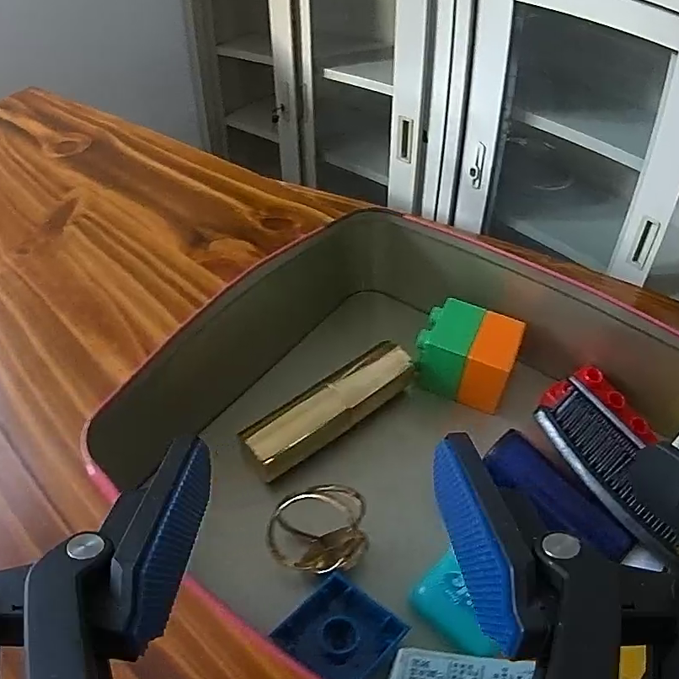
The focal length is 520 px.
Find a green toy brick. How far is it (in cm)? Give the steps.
Position in the image: (454, 324)
Opposite edges: (428, 390), (459, 300)
Span in the image = √((459 - 428)² + (390 - 300)²) = 95 px
Actual span ≈ 4.3 cm
Distance = focal length × actual span / span in the image = 520 × 4.3 / 95 = 23.5 cm
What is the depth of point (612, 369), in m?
0.211
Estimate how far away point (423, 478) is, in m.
0.204
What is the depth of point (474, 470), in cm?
10.0
